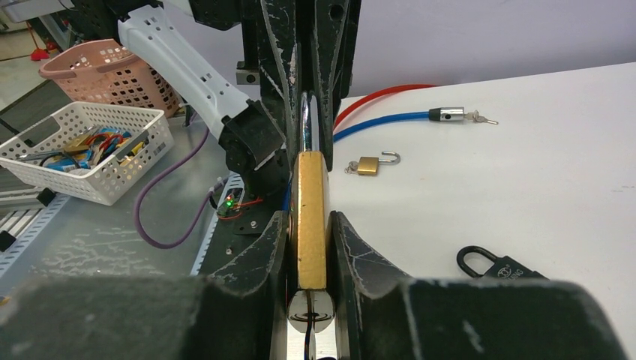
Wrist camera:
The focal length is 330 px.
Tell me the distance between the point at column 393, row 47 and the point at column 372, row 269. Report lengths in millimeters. The Euclidean distance from the point at column 393, row 47 to the point at column 372, row 269 measures 692 millimeters.
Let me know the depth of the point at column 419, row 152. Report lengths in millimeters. The camera sees the point at column 419, row 152 at a depth of 551 millimeters.
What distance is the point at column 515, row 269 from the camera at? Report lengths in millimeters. The point at column 515, row 269 sits 348 millimeters from the camera.
